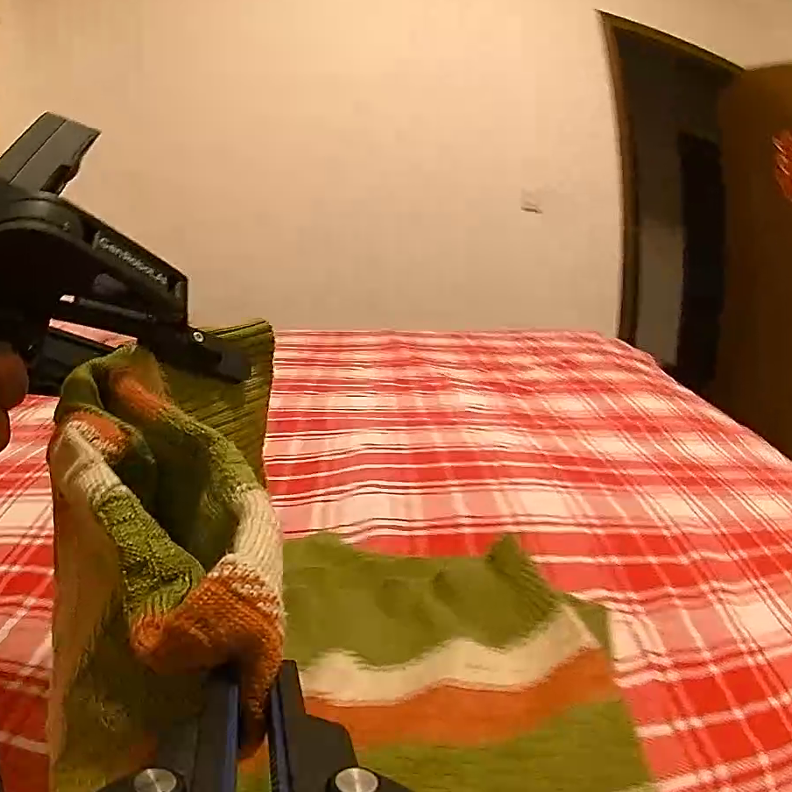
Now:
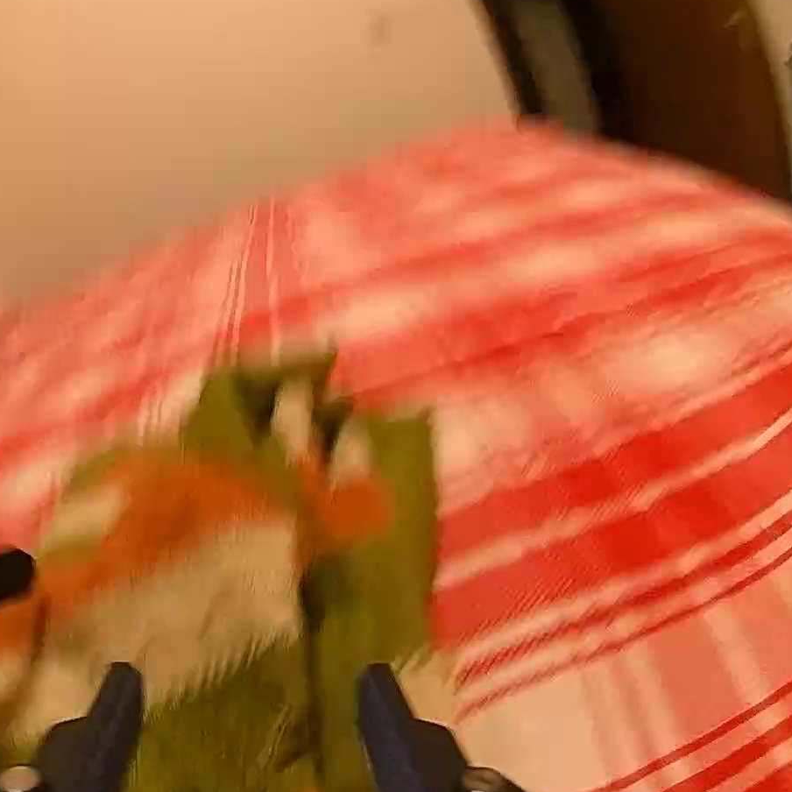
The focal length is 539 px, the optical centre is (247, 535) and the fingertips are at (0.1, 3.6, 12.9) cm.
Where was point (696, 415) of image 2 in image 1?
[775, 662]
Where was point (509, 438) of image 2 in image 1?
[656, 642]
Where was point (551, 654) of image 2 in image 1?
out of view
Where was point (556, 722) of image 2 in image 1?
out of view
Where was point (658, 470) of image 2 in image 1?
[750, 695]
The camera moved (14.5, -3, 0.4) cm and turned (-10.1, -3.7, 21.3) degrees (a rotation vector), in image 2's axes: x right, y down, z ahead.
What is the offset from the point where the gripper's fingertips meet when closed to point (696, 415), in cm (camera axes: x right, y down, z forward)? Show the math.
Match in image 1: (775, 662)
Lens distortion: too large to triangulate
Estimated depth ≈ 19.1 cm
Right of the camera ≈ 22.1 cm
Down from the camera ≈ -5.9 cm
Offset = (right, down, depth) − fingertips = (22.1, -5.9, 19.1) − (0.1, 3.6, 12.9) = (22.0, -9.5, 6.2) cm
Between the fingers? no
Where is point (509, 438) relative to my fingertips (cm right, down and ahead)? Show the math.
Match in image 1: (656, 642)
Lens distortion: too large to triangulate
Estimated depth ≈ 23.9 cm
Right of the camera ≈ 12.8 cm
Down from the camera ≈ -4.8 cm
Offset = (right, down, depth) − fingertips = (12.8, -4.8, 23.9) − (0.1, 3.6, 12.9) = (12.7, -8.4, 11.0) cm
Between the fingers? no
